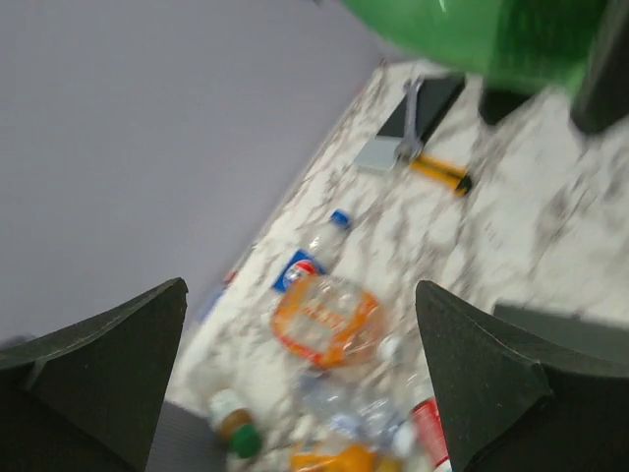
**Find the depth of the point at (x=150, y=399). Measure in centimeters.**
11.8 cm

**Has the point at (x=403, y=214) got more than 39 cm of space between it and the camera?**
Yes

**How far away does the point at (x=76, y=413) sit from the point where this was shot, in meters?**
0.081 m

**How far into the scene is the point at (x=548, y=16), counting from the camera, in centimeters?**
13.0 cm

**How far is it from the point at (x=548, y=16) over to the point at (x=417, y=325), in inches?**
15.8 in

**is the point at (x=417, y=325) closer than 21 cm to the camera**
No

